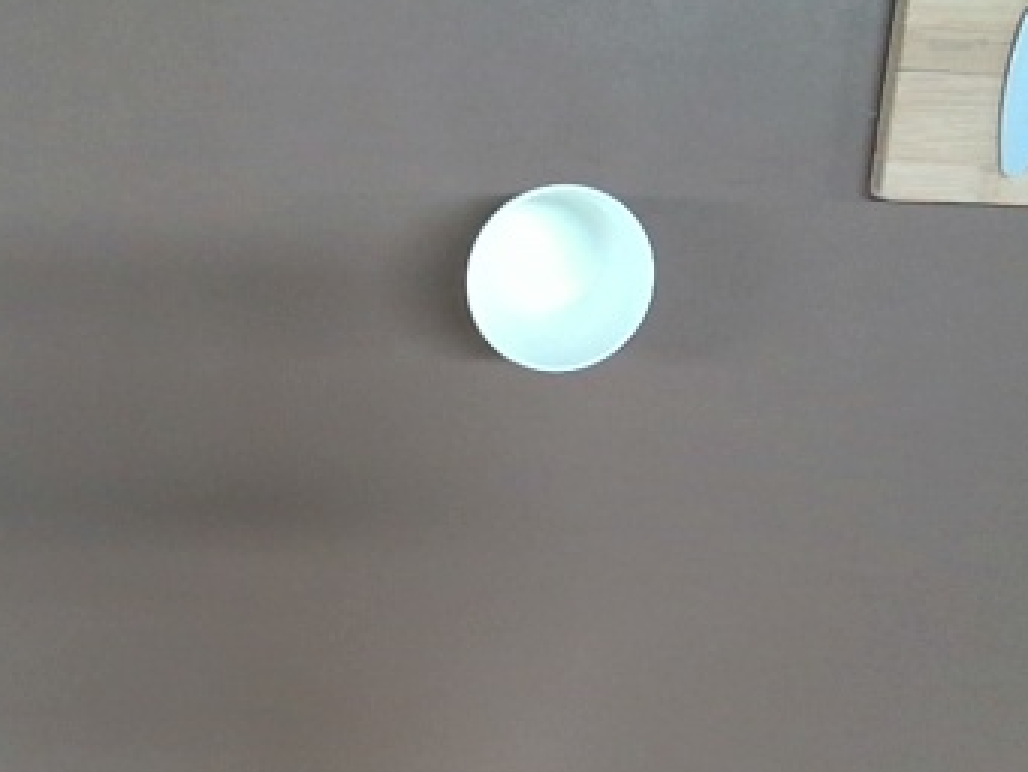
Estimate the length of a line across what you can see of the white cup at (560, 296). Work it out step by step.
Real size ≈ 7.7 cm
Endpoints: (560, 185), (560, 369)
Size in the image = 369 - 185 = 184 px
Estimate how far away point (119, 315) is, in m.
0.57
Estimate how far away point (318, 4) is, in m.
0.52
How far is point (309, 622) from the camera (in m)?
0.62
